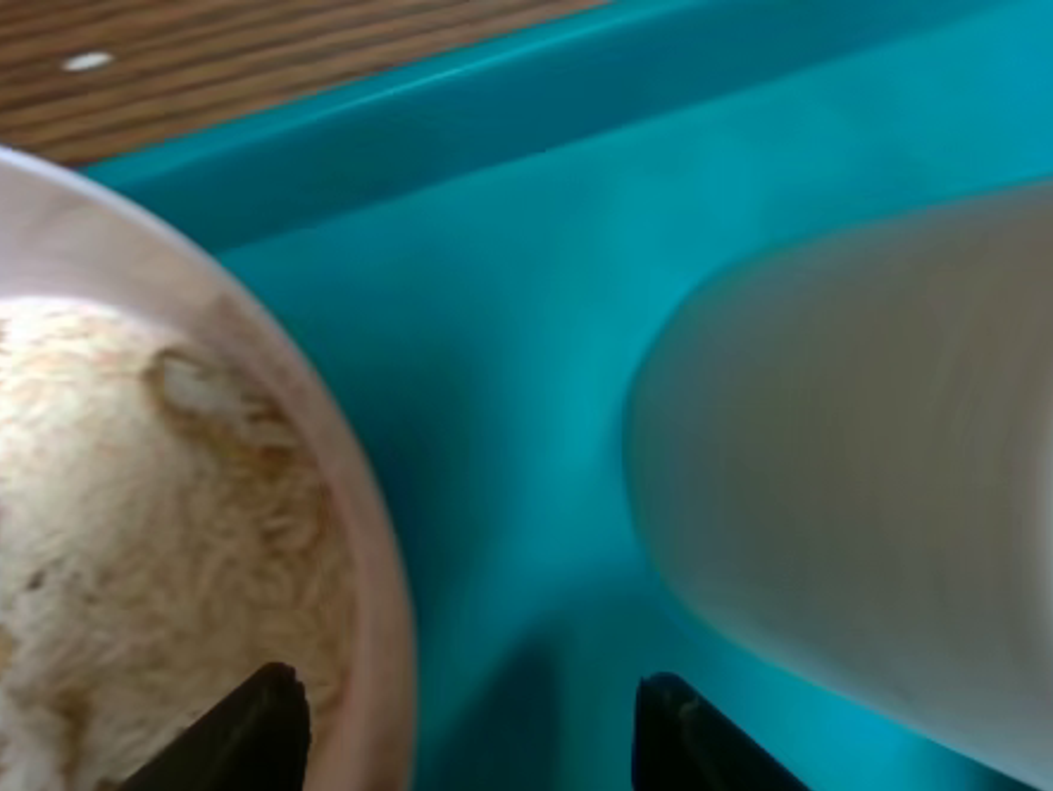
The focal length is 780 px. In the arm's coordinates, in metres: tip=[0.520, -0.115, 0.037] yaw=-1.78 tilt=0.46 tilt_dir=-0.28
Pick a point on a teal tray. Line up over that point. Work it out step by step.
Teal tray: at (472, 215)
Going straight down, the gripper lands at: (458, 627)
Offset right in the image ≈ 0.002 m
Offset up in the image ≈ 0.071 m
Image right, in the arm's axes = (cos(yaw), sin(yaw)) = (cos(-1.78), sin(-1.78)) = (-0.208, -0.978)
Image up, in the arm's axes = (-sin(yaw), cos(yaw)) = (0.978, -0.208)
Move = offset right × image right + offset up × image up = 0.002 × (-0.208, -0.978) + 0.071 × (0.978, -0.208) = (0.069, -0.017) m
Goal = tip + move = (0.520, -0.115) + (0.069, -0.017) = (0.589, -0.132) m
Length of the move = √(0.069² + (-0.017)²) = 0.071 m
Lined up to begin with (within 0.02 m)? 0.071 ≥ 0.02, so no
